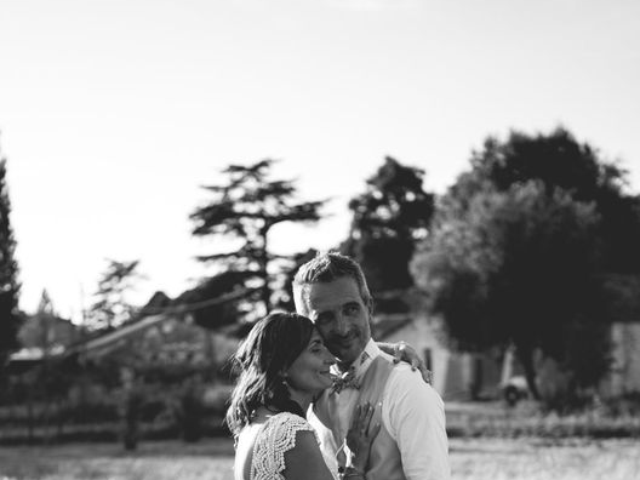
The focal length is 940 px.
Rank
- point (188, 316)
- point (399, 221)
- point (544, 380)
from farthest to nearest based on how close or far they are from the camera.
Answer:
point (399, 221), point (188, 316), point (544, 380)

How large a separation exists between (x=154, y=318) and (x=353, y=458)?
5436 centimetres

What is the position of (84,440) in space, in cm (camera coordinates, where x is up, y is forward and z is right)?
(-642, 2987, -754)

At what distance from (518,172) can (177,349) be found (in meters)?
20.9

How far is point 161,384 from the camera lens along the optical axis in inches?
1547

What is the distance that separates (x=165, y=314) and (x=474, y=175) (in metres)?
18.5

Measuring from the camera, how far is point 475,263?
38.3m

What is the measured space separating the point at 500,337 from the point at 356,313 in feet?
114

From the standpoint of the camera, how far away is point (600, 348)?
36286 millimetres

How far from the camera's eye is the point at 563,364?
121 ft

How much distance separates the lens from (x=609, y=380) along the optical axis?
39543 mm

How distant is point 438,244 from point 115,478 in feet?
85.2

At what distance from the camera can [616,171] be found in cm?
5410

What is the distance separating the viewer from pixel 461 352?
39890mm

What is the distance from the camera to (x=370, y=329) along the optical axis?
14.9ft

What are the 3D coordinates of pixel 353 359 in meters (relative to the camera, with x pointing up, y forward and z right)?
(-0.56, 4.43, 0.16)

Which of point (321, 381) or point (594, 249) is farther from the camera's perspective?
point (594, 249)

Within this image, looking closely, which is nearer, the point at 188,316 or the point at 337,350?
the point at 337,350

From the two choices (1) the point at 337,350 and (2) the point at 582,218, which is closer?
(1) the point at 337,350

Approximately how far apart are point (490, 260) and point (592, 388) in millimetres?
6764

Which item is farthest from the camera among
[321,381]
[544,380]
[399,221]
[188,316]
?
[399,221]

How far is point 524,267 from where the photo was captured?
37.4 metres

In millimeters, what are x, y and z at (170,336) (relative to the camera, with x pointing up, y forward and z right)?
(-4808, 46657, -7469)
